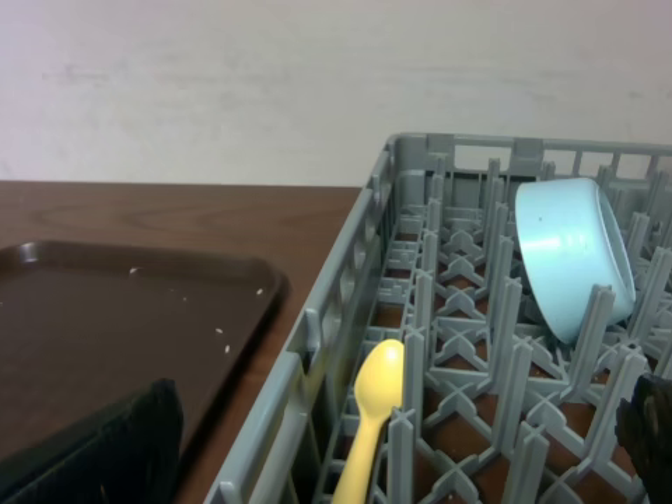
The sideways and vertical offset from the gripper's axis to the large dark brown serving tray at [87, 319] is 0.258 m to the left and 0.137 m down.
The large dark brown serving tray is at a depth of 0.373 m.
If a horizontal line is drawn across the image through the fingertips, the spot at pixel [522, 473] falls below it.
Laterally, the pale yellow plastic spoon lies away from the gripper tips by 0.010 m to the left.
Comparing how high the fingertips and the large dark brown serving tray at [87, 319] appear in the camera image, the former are lower.
